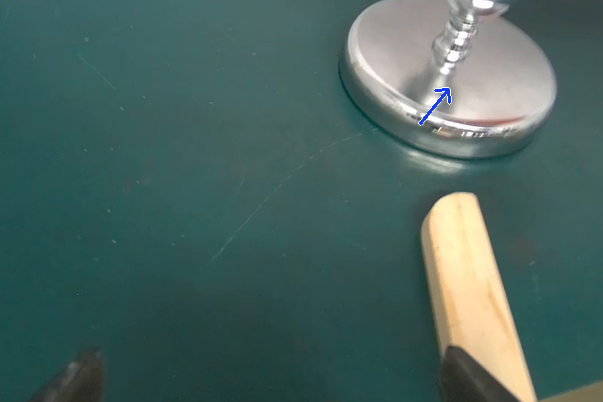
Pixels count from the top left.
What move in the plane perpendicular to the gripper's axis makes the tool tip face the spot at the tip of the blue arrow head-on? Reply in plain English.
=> Adjust 5 inches right and 1 inch up.
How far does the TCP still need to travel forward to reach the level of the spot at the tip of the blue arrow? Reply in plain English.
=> That'd be 7 inches.
